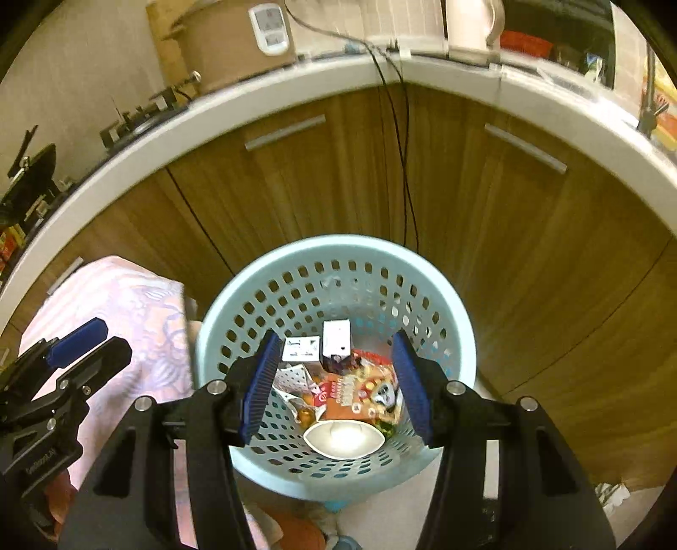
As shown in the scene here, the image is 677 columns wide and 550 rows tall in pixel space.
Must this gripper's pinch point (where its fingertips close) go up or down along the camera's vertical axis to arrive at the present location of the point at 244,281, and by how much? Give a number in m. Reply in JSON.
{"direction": "up", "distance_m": 0.030}

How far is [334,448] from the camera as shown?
27.0 centimetres

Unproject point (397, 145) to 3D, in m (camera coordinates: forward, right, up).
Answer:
(0.487, 0.124, 0.271)

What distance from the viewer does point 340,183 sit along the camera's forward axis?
0.506 meters

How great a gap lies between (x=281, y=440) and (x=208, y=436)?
259 millimetres

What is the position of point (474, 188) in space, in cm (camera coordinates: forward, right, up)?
(40.4, 24.5, 15.5)

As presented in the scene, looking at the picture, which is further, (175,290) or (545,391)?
(545,391)

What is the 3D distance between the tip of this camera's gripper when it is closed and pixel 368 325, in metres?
0.274

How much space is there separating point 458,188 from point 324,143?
265 millimetres

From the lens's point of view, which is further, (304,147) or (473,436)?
(304,147)

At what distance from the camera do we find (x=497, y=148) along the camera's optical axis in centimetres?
30.8

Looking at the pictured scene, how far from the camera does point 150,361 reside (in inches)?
7.02

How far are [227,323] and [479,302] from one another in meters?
0.530

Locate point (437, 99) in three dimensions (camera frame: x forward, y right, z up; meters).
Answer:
(0.347, 0.171, 0.300)

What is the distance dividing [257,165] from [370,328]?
326 mm

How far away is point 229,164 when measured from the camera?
369 mm

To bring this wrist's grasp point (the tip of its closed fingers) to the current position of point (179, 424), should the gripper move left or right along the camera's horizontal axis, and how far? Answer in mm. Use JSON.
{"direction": "left", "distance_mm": 51}

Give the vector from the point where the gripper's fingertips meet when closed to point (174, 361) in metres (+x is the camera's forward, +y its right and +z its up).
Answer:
(0.059, -0.145, -0.040)

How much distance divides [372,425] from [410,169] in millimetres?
497

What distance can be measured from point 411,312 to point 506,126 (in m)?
0.301

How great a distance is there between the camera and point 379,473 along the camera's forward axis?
0.150 metres

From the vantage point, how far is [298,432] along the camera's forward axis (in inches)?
12.76

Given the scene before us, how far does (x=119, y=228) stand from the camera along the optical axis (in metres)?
0.321

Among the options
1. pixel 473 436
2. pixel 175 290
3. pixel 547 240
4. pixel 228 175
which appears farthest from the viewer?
pixel 228 175

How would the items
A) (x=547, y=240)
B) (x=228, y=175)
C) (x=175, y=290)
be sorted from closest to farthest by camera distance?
(x=175, y=290), (x=547, y=240), (x=228, y=175)

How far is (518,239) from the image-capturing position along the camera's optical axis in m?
0.359

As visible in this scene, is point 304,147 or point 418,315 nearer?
point 418,315
